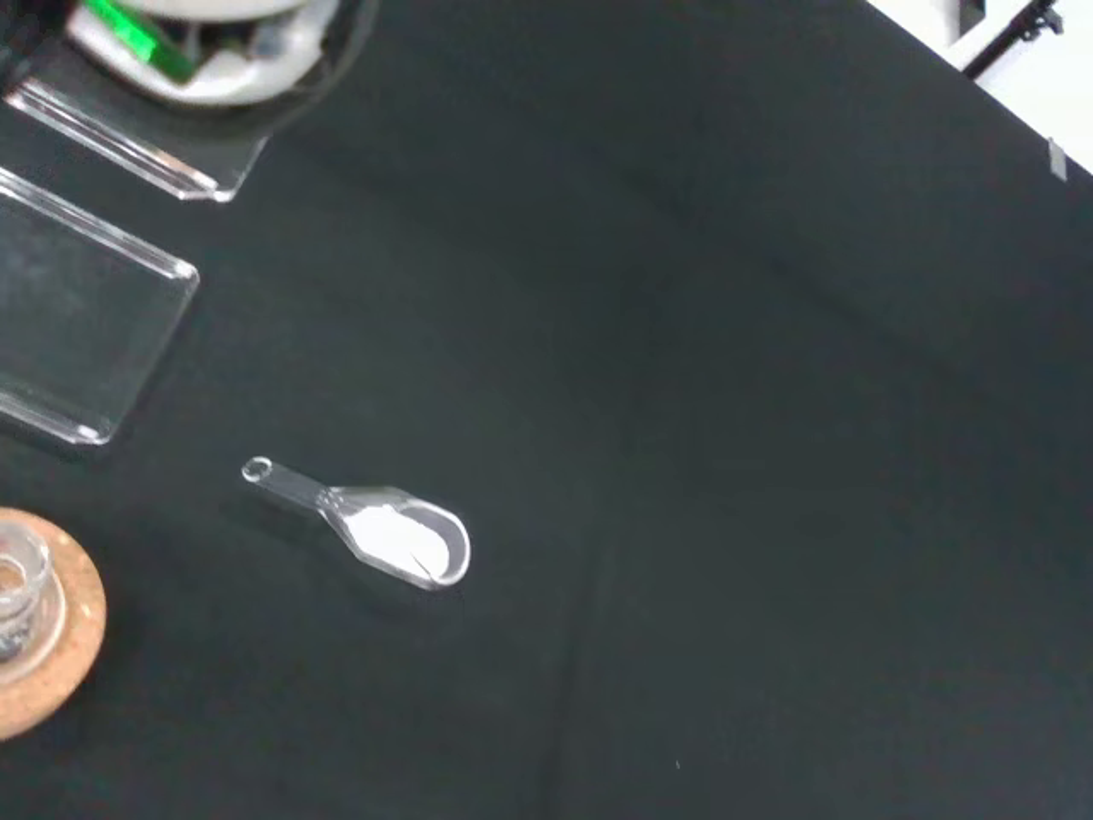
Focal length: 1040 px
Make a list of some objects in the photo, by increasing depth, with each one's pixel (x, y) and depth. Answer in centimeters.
1. clear glass flask: [26, 571], 32.0 cm
2. round cork coaster: [33, 697], 35.4 cm
3. clear plastic tray: [89, 308], 44.7 cm
4. clear scoop with powder: [398, 533], 46.9 cm

